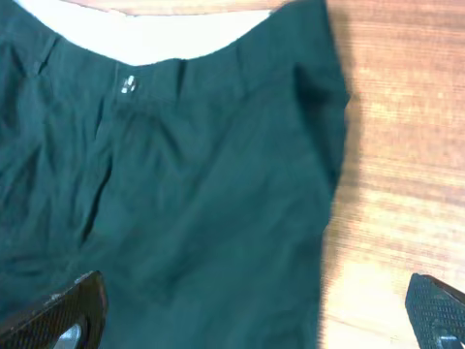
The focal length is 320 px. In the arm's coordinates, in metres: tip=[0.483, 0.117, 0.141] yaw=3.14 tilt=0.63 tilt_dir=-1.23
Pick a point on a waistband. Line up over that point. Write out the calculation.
Waistband: at (287, 43)
Where the gripper would land: (311, 249)
Offset right in the image ≈ -0.015 m
Offset up in the image ≈ 0.166 m
Image right, in the arm's axes = (cos(yaw), sin(yaw)) = (cos(3.14), sin(3.14)) = (-1.000, 0.002)
Image up, in the arm's axes = (-sin(yaw), cos(yaw)) = (-0.002, -1.000)
Move = offset right × image right + offset up × image up = -0.015 × (-1.000, 0.002) + 0.166 × (-0.002, -1.000) = (0.015, -0.166) m
Target = tip + move = (0.483, 0.117) + (0.015, -0.166) = (0.498, -0.049) m
Distance to move = √(0.015² + (-0.166)²) = 0.167 m
Lined up before moving (within 0.02 m)? 0.167 ≥ 0.02, so no
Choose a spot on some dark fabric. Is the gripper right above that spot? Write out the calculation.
Dark fabric: at (157, 184)
Where the gripper would land: (311, 249)
Offset right in the image ≈ -0.136 m
Offset up in the image ≈ 0.053 m
Image right, in the arm's axes = (cos(yaw), sin(yaw)) = (cos(3.14), sin(3.14)) = (-1.000, 0.002)
Image up, in the arm's axes = (-sin(yaw), cos(yaw)) = (-0.002, -1.000)
Move = offset right × image right + offset up × image up = -0.136 × (-1.000, 0.002) + 0.053 × (-0.002, -1.000) = (0.136, -0.053) m
Target = tip + move = (0.483, 0.117) + (0.136, -0.053) = (0.619, 0.064) m
Distance to move = √(0.136² + (-0.053)²) = 0.146 m
Lined up (within 0.02 m)? 0.146 ≥ 0.02, so no
